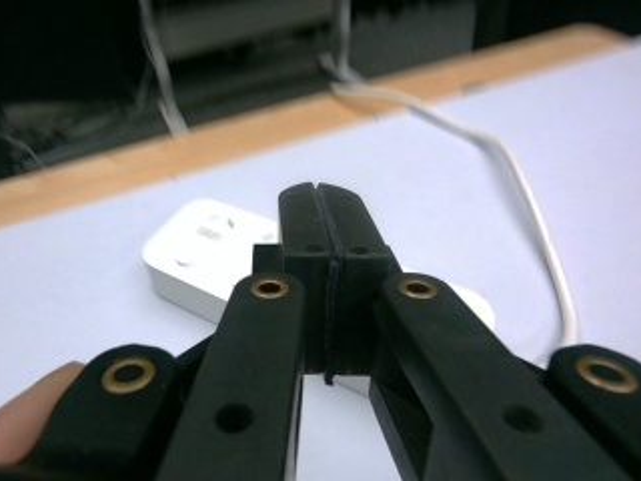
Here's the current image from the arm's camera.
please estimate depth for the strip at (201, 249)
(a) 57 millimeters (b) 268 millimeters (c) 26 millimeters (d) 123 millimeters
(b) 268 millimeters

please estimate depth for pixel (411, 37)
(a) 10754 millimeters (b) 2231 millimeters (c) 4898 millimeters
(b) 2231 millimeters

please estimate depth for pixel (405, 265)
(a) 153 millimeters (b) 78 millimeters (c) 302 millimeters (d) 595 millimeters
(c) 302 millimeters

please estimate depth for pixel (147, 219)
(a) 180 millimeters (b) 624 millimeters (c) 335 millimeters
(c) 335 millimeters

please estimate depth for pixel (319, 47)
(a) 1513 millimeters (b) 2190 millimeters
(b) 2190 millimeters

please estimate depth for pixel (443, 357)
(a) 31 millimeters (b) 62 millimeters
(b) 62 millimeters

